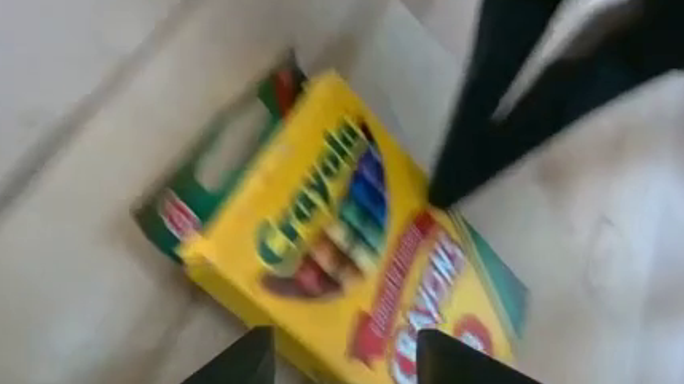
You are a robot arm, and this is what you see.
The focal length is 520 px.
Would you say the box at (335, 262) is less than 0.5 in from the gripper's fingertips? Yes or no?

no

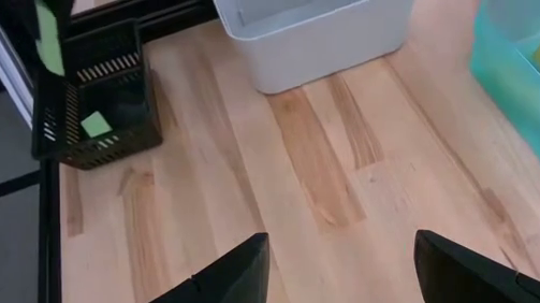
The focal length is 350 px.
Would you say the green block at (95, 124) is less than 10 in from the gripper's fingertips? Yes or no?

no

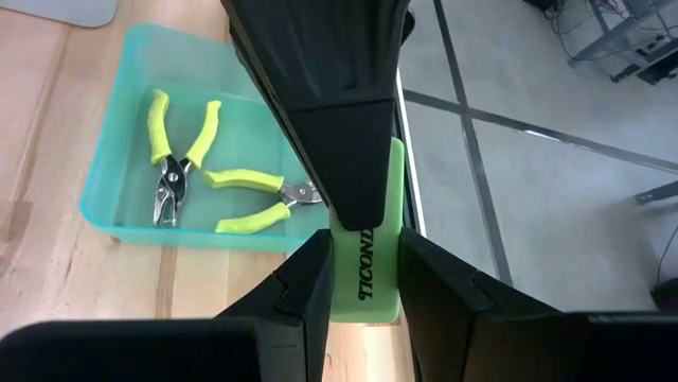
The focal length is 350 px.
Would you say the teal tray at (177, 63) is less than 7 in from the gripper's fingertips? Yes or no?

no

